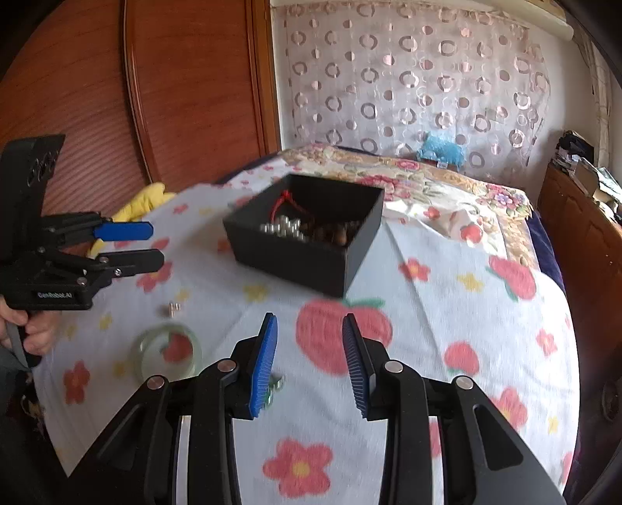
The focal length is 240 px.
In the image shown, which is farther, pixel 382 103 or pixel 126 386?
pixel 382 103

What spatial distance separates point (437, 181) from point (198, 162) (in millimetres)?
1152

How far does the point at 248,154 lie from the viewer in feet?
3.94

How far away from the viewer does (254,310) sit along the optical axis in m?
0.21

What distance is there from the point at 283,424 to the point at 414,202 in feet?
3.01

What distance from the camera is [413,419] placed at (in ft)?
0.18

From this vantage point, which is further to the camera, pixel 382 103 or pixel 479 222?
pixel 382 103

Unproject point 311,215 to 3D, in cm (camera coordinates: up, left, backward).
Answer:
(6.0, -0.2, -31.0)

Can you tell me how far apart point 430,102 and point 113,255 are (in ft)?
6.80

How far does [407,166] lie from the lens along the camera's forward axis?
1156mm

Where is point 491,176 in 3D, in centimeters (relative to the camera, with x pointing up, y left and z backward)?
(69.0, -146.5, -142.5)

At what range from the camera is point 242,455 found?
0.375 ft

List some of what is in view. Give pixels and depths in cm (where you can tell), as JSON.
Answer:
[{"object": "round table", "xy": [431, 349], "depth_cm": 16.5}, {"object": "pale green bangle", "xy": [171, 351]}, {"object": "wooden wardrobe", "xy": [175, 77], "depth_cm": 63.4}, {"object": "black open box", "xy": [307, 252], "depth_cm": 19.2}]

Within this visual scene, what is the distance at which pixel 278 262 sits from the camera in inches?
8.58

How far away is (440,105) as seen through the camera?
136.8cm

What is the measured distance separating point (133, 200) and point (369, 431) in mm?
731

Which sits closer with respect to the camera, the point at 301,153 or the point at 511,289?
the point at 511,289

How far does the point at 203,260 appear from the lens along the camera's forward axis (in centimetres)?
26.4
